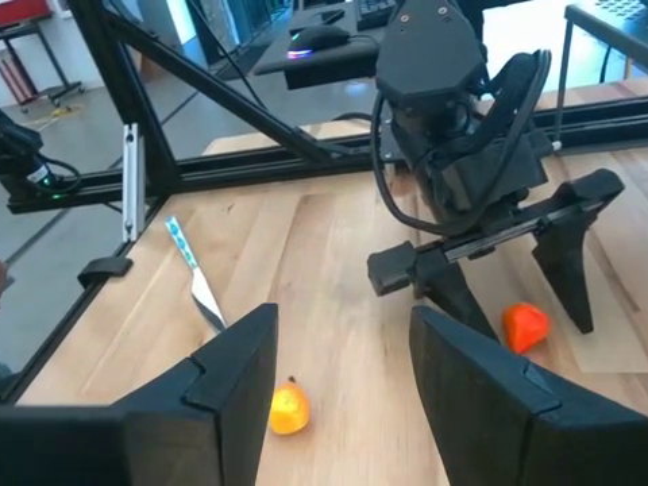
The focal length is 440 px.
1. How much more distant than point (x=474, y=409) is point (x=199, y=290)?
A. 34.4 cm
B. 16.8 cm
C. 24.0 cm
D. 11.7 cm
A. 34.4 cm
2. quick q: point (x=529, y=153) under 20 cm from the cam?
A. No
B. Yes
A. No
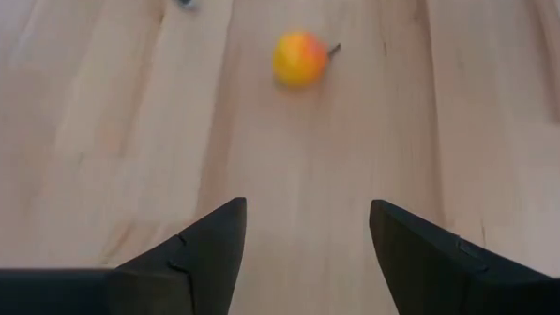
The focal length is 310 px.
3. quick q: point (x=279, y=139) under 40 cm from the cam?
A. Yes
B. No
A. Yes
